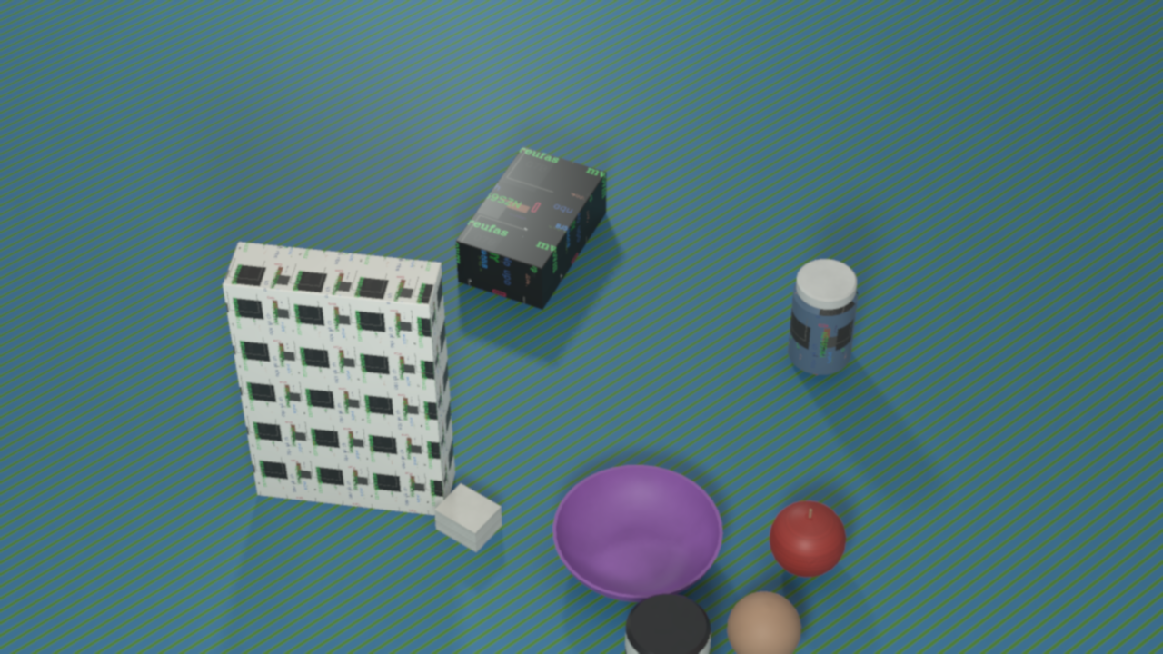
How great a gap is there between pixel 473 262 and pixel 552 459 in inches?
10.05

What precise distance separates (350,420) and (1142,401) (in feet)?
2.630

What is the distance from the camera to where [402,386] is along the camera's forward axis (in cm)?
206.3

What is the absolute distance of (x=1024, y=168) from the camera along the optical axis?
8.314ft

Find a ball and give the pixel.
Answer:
(764, 625)

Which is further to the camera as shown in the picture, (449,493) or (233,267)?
(449,493)

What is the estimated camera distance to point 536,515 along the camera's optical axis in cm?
219.3

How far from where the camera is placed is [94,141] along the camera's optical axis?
8.435 feet

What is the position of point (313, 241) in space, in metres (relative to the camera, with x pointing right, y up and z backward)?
(-0.290, 0.093, -2.457)

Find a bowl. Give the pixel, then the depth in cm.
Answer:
(637, 532), 217.2 cm

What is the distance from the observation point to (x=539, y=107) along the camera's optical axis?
2.608 metres

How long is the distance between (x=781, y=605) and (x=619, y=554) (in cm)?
18.8

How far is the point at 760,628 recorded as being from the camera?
202.5 cm

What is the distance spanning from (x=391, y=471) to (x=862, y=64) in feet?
2.768

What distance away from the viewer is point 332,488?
218.5cm

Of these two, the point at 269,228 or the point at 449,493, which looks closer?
the point at 449,493

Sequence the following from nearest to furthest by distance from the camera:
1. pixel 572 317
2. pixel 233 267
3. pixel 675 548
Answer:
pixel 233 267, pixel 675 548, pixel 572 317

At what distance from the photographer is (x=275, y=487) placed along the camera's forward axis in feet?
7.210

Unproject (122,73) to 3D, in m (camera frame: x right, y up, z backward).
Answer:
(-0.536, 0.297, -2.654)
